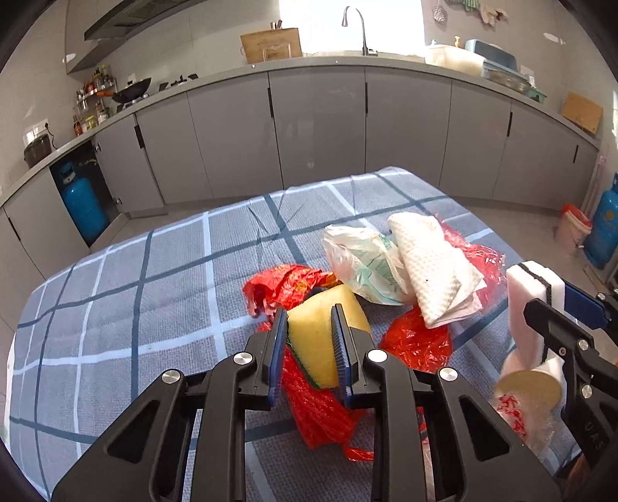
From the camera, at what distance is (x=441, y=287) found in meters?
0.138

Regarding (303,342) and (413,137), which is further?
(413,137)

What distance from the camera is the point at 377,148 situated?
1.036m

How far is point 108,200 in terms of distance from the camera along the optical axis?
129.9cm

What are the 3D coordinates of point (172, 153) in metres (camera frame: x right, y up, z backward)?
(-0.752, 0.564, -1.110)

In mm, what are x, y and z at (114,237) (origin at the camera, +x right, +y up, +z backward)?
(-1395, 117, -1321)

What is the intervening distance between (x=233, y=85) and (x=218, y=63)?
670 mm

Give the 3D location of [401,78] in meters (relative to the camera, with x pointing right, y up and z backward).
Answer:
(0.418, 0.770, -0.780)

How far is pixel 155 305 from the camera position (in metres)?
0.233

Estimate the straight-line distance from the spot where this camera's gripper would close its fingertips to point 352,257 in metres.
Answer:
0.069

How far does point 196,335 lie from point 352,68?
3.576 feet

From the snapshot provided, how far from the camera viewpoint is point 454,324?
0.625 feet

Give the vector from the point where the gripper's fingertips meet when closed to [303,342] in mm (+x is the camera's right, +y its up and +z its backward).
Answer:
(-1, -18, -3)

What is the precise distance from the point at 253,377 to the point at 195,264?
0.242 m

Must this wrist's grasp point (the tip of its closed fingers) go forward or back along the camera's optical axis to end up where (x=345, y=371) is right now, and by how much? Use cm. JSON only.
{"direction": "back", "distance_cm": 5.8}

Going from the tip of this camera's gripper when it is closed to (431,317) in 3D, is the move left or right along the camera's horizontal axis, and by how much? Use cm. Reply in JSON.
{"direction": "right", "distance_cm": 7.9}

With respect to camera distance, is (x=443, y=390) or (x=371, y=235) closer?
(x=443, y=390)

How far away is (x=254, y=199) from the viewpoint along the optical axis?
0.375 m

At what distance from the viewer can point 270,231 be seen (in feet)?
1.016

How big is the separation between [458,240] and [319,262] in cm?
14.7

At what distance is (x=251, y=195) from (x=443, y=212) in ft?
3.678

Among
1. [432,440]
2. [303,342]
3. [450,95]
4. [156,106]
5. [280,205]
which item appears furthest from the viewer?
[156,106]

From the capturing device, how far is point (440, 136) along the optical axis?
36.76 inches

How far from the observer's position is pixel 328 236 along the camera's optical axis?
19.6cm

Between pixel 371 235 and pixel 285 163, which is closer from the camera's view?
pixel 371 235

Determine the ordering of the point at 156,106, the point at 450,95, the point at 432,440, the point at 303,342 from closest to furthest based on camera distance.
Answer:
the point at 432,440
the point at 303,342
the point at 450,95
the point at 156,106

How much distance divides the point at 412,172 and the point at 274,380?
49.39 inches
